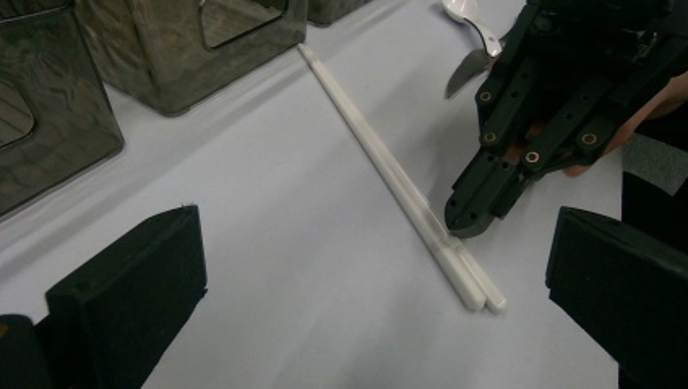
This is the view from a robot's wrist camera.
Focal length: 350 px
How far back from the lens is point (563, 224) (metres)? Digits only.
0.079
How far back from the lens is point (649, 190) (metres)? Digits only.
0.343
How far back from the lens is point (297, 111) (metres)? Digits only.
0.242
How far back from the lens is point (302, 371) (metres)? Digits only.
0.136
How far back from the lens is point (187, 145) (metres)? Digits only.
0.208
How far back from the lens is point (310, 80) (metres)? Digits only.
0.269
